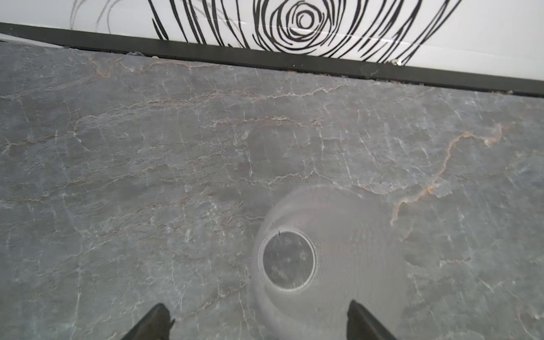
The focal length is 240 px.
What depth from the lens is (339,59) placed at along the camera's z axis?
0.996 feet

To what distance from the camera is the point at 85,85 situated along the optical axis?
223 millimetres

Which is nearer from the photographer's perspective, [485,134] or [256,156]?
[256,156]

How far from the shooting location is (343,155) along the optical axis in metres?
0.24

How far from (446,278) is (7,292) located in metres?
0.37

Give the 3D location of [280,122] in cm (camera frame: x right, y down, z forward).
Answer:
(0.8, -4.5, 24.5)

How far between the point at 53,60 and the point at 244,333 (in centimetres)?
29.7

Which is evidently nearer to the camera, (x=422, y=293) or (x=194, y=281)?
(x=194, y=281)

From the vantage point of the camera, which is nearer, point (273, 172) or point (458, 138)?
point (273, 172)

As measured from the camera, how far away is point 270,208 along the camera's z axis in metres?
0.22

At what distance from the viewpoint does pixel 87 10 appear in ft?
0.80

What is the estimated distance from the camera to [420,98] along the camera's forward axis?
28.1 cm

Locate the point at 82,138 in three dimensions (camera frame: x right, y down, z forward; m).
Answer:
(-0.173, -0.026, 0.208)

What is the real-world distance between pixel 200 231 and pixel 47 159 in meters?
0.15

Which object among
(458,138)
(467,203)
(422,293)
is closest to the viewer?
(422,293)

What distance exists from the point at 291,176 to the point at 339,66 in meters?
0.15

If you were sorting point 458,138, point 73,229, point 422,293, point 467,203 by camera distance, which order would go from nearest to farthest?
point 73,229, point 422,293, point 467,203, point 458,138

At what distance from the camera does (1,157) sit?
19.3 cm

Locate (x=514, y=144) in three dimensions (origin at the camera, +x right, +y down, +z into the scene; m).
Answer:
(0.272, -0.026, 0.283)

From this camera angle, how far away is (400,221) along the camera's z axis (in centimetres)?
23.5

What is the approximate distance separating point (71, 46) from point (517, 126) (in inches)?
19.87

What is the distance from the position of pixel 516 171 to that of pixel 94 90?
0.45 metres

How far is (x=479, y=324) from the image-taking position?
21.8cm
